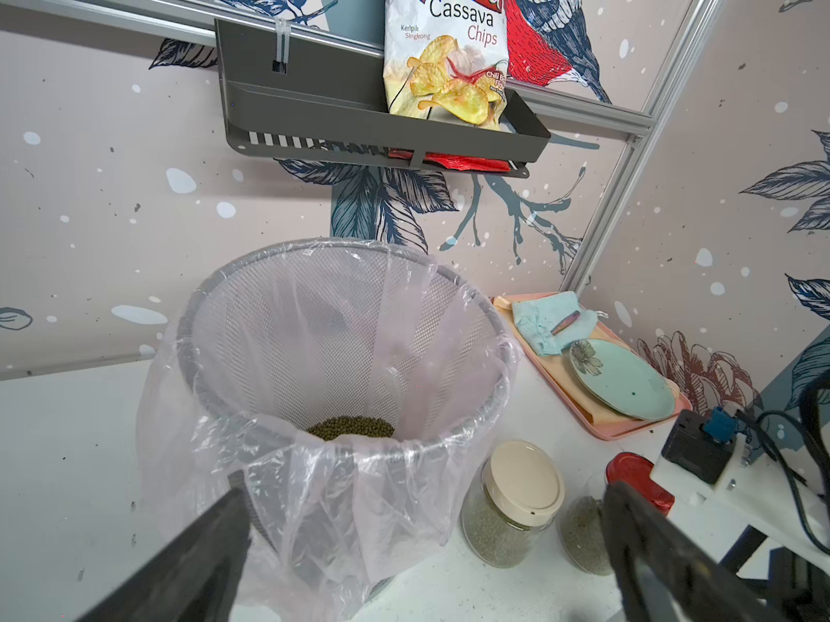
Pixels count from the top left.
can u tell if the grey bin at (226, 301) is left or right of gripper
Left

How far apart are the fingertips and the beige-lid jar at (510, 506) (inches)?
About 11.5 in

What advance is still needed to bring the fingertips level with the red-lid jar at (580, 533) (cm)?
About 18.4 cm

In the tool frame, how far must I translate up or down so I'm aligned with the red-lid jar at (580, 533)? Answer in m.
0.313 m down

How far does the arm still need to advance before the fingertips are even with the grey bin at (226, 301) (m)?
About 0.179 m

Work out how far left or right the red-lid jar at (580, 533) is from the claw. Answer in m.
0.184 m to the right

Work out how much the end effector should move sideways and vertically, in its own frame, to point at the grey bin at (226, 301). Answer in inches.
5.9 in to the left and 1.2 in down

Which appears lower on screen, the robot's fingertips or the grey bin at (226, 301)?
The robot's fingertips

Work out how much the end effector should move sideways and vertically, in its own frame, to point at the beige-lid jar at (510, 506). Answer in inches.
3.4 in to the right and 9.0 in down

